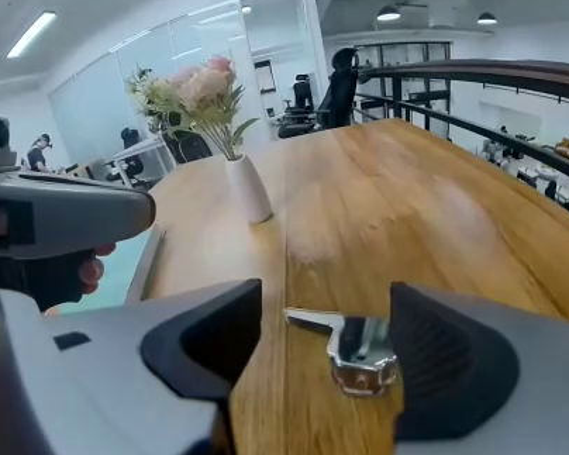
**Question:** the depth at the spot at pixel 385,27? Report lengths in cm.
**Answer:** 321.3 cm

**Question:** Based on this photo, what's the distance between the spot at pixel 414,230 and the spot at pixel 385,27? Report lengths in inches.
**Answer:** 231.8 in

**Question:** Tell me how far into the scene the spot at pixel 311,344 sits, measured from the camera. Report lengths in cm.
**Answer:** 21.0 cm

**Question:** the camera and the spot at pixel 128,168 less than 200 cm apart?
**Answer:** nope

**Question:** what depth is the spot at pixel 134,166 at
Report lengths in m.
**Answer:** 3.066 m

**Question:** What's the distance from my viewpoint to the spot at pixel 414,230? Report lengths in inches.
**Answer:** 10.9 in

